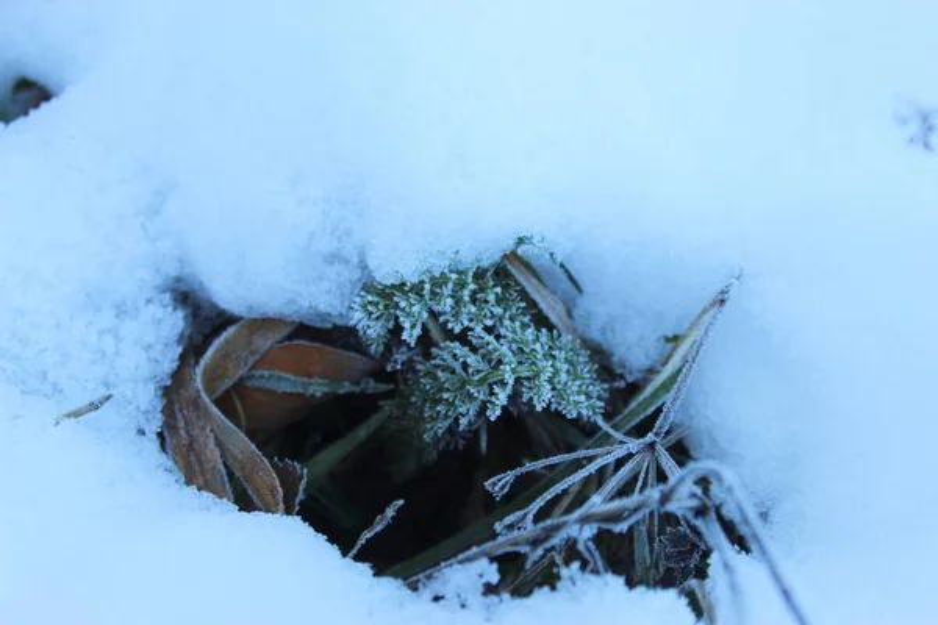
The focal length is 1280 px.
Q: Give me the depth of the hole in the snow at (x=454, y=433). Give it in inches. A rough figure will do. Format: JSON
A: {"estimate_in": 13}
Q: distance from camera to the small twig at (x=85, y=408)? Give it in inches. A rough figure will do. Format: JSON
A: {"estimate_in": 12}
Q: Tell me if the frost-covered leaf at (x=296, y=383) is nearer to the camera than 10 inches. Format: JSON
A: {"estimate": false}
